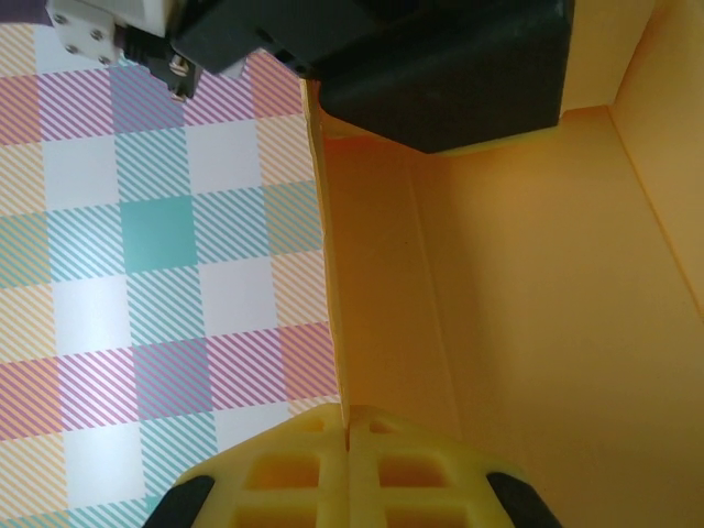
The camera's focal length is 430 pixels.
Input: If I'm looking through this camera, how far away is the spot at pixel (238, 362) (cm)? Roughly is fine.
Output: 52 cm
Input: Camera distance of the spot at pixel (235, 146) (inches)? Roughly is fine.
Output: 21 in
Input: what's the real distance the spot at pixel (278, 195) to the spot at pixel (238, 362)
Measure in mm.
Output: 210 mm
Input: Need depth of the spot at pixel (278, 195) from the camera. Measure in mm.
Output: 538 mm
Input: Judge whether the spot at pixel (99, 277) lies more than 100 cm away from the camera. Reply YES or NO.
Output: NO
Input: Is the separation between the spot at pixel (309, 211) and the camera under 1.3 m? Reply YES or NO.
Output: YES
